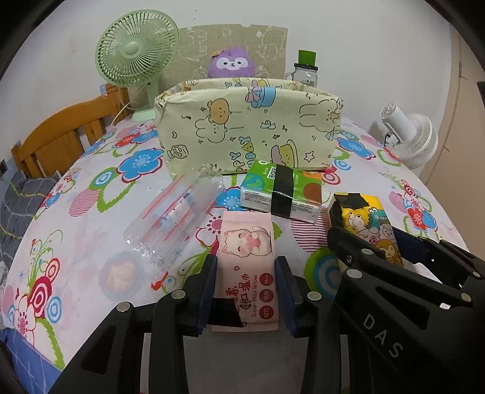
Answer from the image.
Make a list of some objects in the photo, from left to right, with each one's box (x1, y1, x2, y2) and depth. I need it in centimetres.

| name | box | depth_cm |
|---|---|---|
| clear plastic bag | [124, 166, 224, 270] | 13.0 |
| yellow cartoon tissue pack | [155, 78, 343, 177] | 16.0 |
| purple plush toy | [208, 48, 255, 78] | 40.8 |
| green tissue pack | [240, 160, 322, 223] | 15.0 |
| jar with green lid | [285, 50, 318, 87] | 39.5 |
| yellow cartoon tissue pack | [329, 193, 403, 266] | 12.4 |

